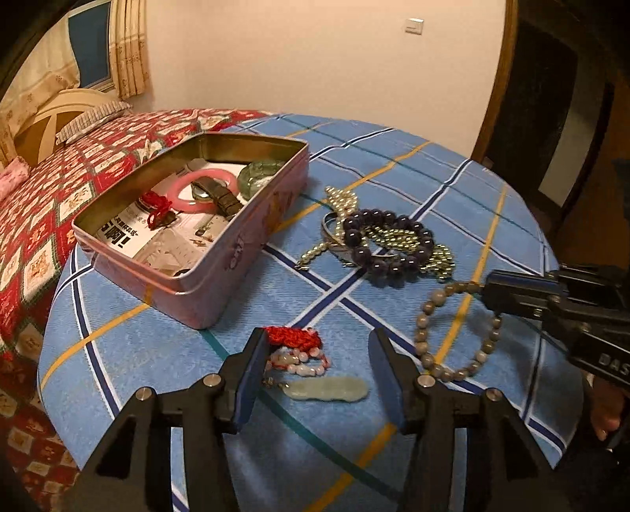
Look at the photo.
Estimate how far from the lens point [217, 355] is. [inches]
4.8 inches.
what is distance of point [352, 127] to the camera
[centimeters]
37.3 centimeters.
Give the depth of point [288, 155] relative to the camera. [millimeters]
239 millimeters.
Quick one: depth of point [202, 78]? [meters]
1.409 meters.
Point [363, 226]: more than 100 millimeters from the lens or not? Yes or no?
Yes.
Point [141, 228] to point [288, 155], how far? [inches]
6.6 inches.
